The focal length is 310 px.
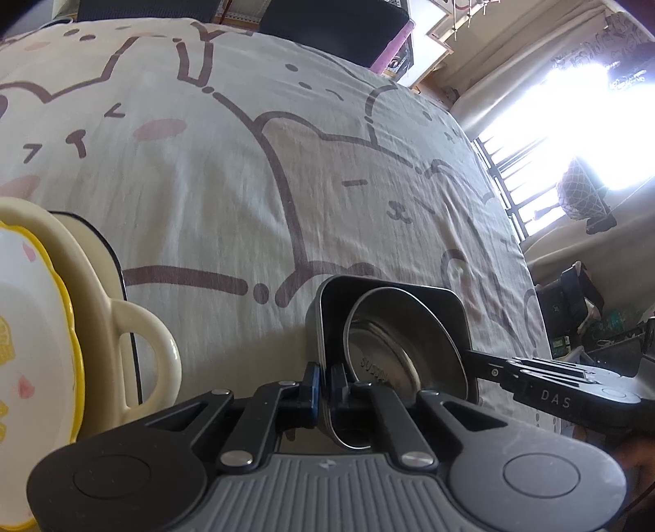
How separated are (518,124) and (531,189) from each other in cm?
65.9

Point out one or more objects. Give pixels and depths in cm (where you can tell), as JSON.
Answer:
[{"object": "loop handle", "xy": [135, 348]}, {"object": "round stainless steel bowl", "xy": [403, 348], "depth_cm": 21.4}, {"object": "grey bear-print cloth", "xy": [229, 197], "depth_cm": 22.2}]

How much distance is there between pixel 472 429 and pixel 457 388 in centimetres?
13.8

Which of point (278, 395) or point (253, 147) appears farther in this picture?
point (253, 147)

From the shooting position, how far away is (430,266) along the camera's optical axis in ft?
1.026

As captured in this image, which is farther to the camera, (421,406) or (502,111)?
(502,111)

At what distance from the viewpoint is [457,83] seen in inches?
86.08

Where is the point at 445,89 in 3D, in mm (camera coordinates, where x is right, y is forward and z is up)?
(1160, 2291, 2039)

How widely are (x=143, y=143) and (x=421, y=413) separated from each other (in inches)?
10.55

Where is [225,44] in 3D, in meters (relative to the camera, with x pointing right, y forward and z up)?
(-0.133, 0.283, 0.337)

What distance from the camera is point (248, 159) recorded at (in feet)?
0.796

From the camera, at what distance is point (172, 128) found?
21.4cm

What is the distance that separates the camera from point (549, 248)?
5.612 ft

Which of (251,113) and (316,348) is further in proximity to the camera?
(251,113)

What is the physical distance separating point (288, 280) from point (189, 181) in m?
0.111

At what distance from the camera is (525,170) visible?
6.708 ft

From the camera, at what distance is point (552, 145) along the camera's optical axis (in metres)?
1.763

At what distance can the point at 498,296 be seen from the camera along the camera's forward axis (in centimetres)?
37.2
